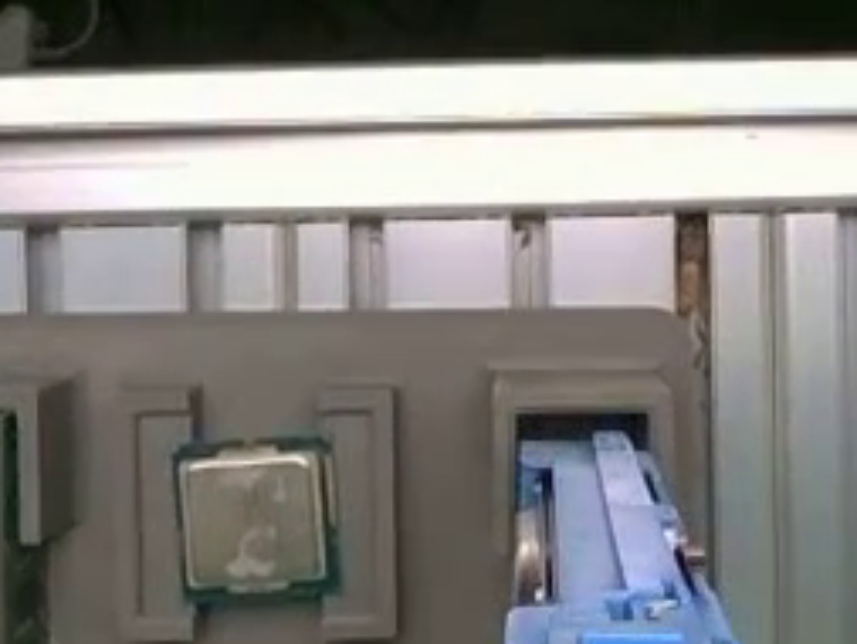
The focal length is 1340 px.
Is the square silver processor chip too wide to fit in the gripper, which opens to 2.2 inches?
No.
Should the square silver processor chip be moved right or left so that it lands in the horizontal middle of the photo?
right
